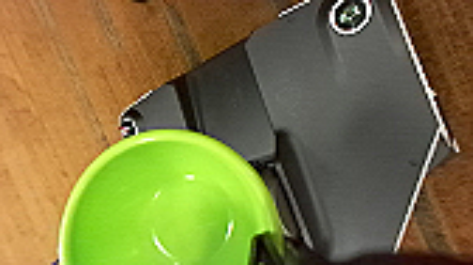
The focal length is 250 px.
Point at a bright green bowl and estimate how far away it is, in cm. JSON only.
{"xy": [170, 201], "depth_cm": 16.1}
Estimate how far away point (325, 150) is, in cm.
41.3
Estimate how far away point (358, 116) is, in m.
0.387
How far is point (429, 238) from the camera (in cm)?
63.5
